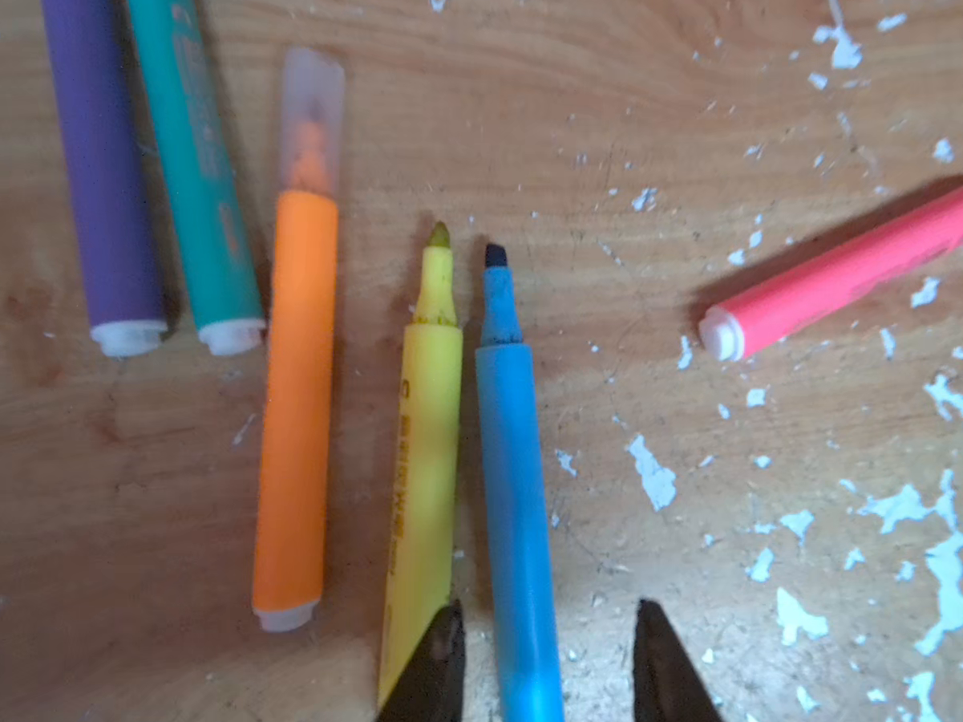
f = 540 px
Prompt: Imagine showing someone this image flipped left-to-right; which object would they see farther left, the orange pen near (293, 469) or the blue pen near (506, 379)?
Response: the blue pen

Prompt: Once the image is turned upside down by a half-turn rotation, is the yellow pen near (431, 338) on the right or left of the green pen near (164, 18)?
Response: left

Prompt: Reading this image like a line of English text, which would you reach first, the blue pen near (506, 379) or the purple pen near (121, 278)?
Response: the purple pen

Prompt: Is the gripper's right side, from the camera's view, the side facing the green pen near (164, 18)?
Response: no

Prompt: Sweeping across the image from its left edge, which of the purple pen near (121, 278) or the orange pen near (293, 469) would the gripper draw level with first?
Response: the purple pen

